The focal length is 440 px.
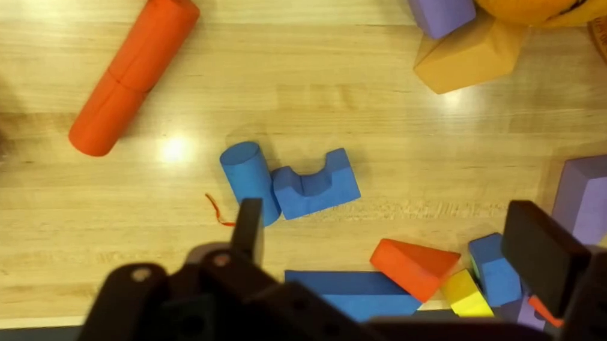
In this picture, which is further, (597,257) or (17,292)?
(17,292)

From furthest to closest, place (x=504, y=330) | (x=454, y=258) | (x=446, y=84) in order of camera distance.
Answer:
1. (x=454, y=258)
2. (x=446, y=84)
3. (x=504, y=330)

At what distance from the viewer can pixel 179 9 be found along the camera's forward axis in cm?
32.1

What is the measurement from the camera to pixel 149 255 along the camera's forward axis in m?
0.488

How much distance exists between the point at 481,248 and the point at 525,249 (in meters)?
0.370

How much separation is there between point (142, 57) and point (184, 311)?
274 millimetres

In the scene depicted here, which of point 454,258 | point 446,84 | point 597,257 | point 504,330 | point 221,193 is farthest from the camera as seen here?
point 454,258

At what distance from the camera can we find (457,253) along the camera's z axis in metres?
0.511

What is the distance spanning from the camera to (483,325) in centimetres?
9.4

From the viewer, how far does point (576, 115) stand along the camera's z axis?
429 mm

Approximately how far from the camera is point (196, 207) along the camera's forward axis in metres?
0.459

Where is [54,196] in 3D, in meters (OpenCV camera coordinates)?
(-0.248, 0.026, 0.441)

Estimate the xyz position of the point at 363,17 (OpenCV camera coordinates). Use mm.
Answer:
(50, -129, 368)

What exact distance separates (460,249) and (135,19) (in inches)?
16.23

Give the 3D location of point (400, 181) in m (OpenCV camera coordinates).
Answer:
(0.101, 0.012, 0.459)

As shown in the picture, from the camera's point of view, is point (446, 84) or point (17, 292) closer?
point (446, 84)

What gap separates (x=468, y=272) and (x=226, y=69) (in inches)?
14.39

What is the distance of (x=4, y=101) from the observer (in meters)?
0.385

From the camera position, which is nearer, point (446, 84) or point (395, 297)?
point (446, 84)

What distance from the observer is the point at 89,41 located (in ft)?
1.189

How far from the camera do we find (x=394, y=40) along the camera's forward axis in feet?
1.247

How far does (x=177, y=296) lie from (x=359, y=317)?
1.382 feet

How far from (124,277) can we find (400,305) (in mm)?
436
